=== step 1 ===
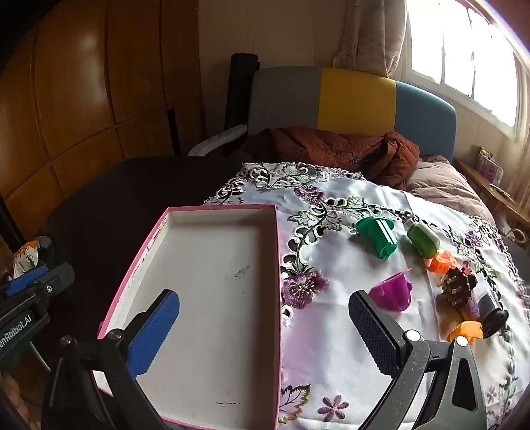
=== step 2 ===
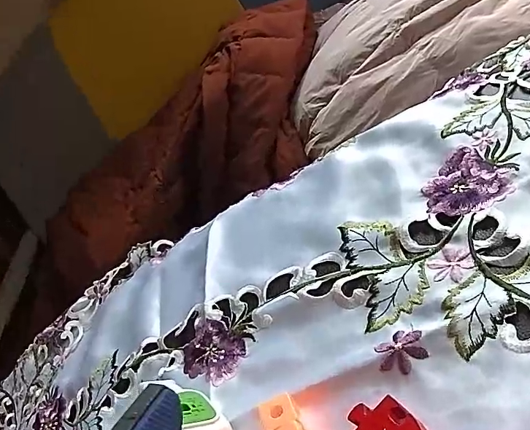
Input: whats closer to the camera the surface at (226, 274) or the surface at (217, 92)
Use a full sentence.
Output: Of the surface at (226, 274) and the surface at (217, 92), the shallower in depth is the surface at (226, 274).
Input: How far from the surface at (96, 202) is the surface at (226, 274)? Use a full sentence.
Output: Between the surface at (226, 274) and the surface at (96, 202), the distance is 20.1 inches.
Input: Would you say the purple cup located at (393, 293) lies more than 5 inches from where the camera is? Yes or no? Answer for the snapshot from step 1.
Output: Yes.
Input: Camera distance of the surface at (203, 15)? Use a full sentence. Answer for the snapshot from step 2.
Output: The surface at (203, 15) is at a depth of 31.6 inches.
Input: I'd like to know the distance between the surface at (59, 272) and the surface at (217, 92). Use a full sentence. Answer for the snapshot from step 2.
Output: The distance from the surface at (59, 272) to the surface at (217, 92) is 16.8 inches.
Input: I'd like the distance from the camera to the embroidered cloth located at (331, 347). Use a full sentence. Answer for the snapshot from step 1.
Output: The depth of the embroidered cloth located at (331, 347) is 6.9 inches.
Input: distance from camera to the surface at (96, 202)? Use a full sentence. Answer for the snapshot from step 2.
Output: As far as I can tell, the surface at (96, 202) is 30.6 inches from the camera.
